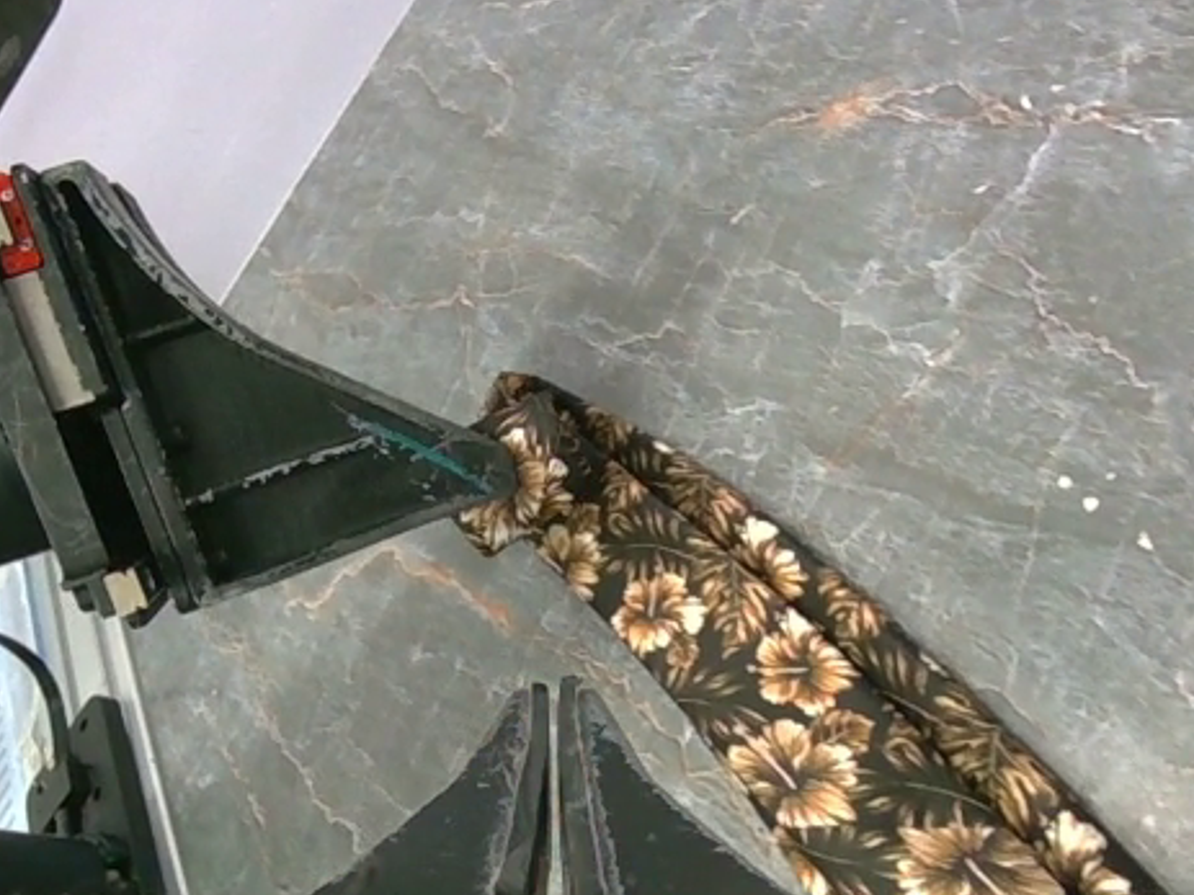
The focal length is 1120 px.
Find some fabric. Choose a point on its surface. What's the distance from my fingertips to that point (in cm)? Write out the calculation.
Where the fingertips would meet: at (552, 712), depth ≈ 15.0 cm
Fabric: at (921, 816), depth ≈ 21.4 cm
Forward = object depth - fingertip depth = 21.4 - 15.0 = 6.4 cm
Right of the fingertips ≈ 7.0 cm
Down from the fingertips ≈ 2.7 cm
Straight-line distance = √(forward² + right² + down²) = √(6.4² + 7.0² + 2.7²) = 9.9 cm
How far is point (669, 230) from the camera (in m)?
0.33
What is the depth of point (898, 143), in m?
0.28
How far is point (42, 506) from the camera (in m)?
0.23
